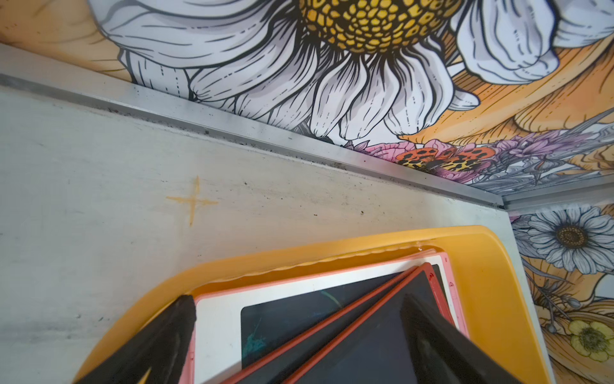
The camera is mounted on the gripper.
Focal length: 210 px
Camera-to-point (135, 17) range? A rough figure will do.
Approximately 137 millimeters.
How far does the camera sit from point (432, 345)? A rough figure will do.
Approximately 76 millimeters.
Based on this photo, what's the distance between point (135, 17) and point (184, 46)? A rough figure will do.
Approximately 29 millimeters.
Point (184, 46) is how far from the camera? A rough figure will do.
Approximately 155 millimeters.
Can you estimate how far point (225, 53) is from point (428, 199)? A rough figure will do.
Approximately 302 millimeters.
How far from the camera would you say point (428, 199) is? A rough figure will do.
Approximately 309 millimeters.
